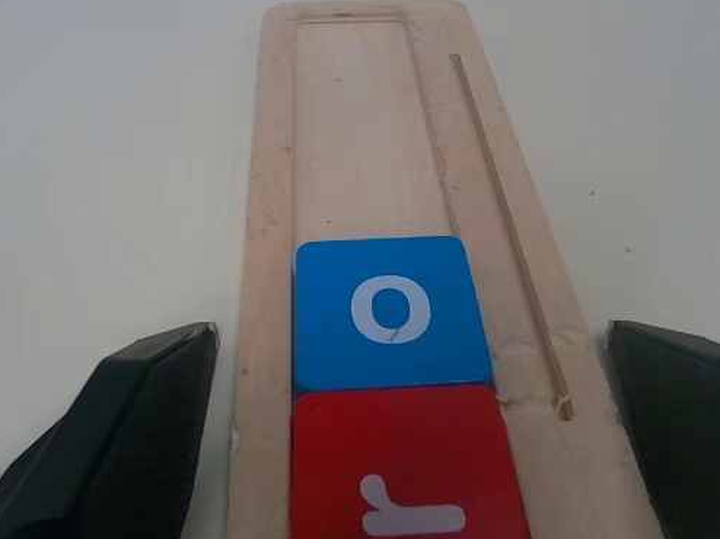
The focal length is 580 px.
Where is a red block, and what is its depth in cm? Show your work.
Position in the image: (411, 530)
Edges: (292, 512), (520, 496)
Apparent size = √((520 - 292)² + (512 - 496)²) = 229 px
Actual size ≈ 3.1 cm
Distance from the camera = focal length × actual size / apparent size = 580 × 3.1 / 229 = 7.9 cm
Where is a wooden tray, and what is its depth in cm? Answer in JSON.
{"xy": [385, 137], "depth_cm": 13.5}
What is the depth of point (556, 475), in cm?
8.4
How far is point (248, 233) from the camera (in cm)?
11.4
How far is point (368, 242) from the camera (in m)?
0.11
